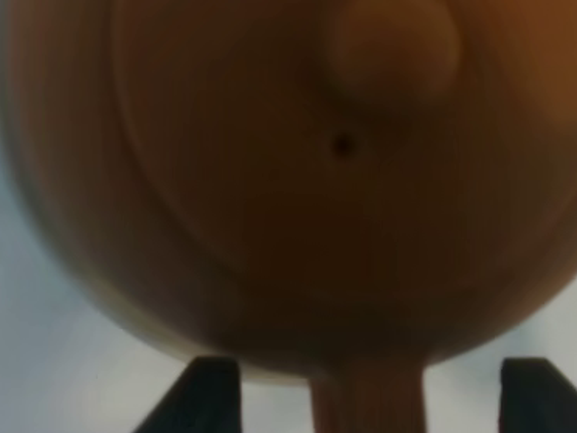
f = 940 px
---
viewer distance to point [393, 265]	0.10 meters.
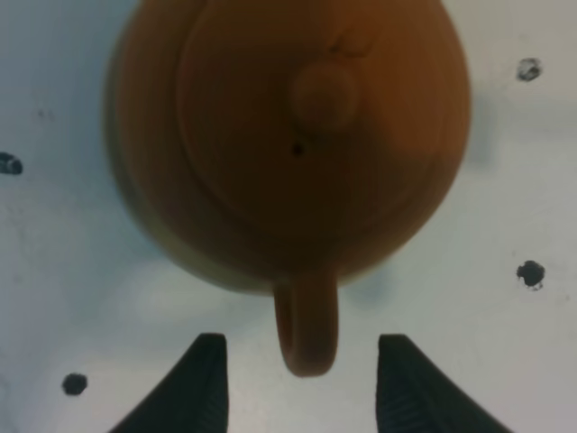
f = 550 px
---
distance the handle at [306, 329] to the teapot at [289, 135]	0.05 meters.
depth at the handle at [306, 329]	0.13 meters.
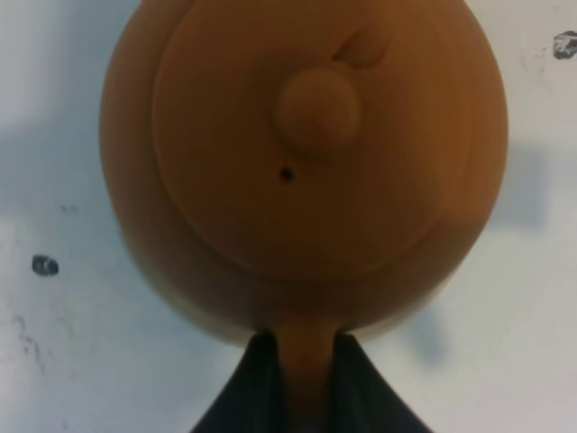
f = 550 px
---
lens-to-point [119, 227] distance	0.17 meters.
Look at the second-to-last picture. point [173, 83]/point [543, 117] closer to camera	Point [173, 83].
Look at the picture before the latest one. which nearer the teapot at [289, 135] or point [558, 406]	The teapot at [289, 135].
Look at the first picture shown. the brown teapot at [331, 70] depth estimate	0.10 meters.
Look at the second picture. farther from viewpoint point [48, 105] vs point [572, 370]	Point [572, 370].
